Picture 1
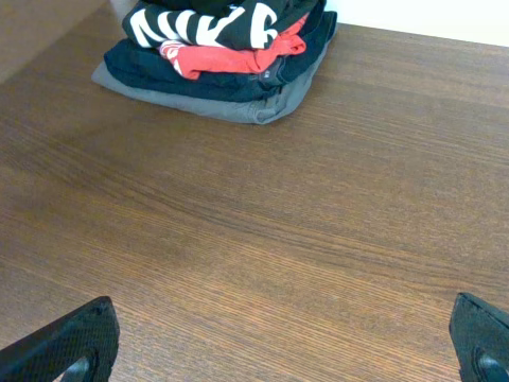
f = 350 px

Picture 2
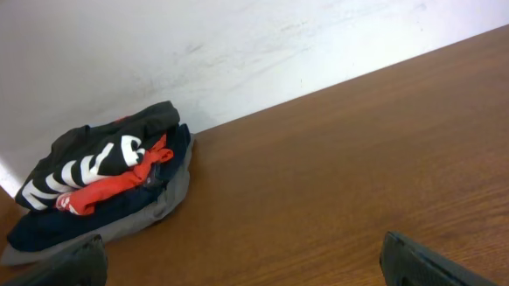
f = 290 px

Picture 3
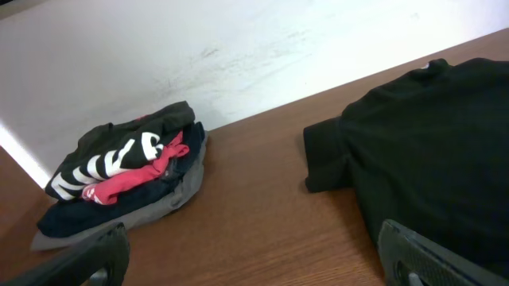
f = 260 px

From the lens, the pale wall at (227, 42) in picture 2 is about 56.6 centimeters away.
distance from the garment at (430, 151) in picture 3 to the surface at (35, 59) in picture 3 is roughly 75.0 centimeters
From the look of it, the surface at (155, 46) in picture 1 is 45.7 centimeters from the camera.
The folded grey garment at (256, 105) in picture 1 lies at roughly 41.9 centimeters from the camera.
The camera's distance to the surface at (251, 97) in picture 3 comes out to 61.8 centimeters.
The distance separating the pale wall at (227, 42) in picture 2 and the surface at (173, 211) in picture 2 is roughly 34.2 centimeters.
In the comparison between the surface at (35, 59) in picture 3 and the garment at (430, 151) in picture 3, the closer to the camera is the garment at (430, 151) in picture 3.
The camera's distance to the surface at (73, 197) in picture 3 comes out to 41.6 centimeters.
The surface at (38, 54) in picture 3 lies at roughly 54.1 centimeters from the camera.
